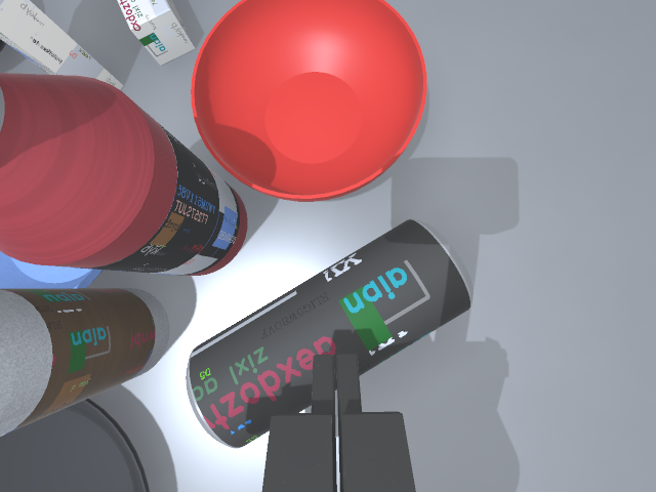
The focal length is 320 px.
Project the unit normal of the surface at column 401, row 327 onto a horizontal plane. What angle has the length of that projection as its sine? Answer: 31 deg
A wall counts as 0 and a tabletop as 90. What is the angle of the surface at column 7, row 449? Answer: 90 deg
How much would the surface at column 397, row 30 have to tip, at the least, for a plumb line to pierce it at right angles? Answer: 81 deg
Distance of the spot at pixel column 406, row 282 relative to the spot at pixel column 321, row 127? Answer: 12 cm
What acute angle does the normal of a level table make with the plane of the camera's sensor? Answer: 82 deg
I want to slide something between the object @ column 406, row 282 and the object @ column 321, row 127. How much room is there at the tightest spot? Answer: 3 cm
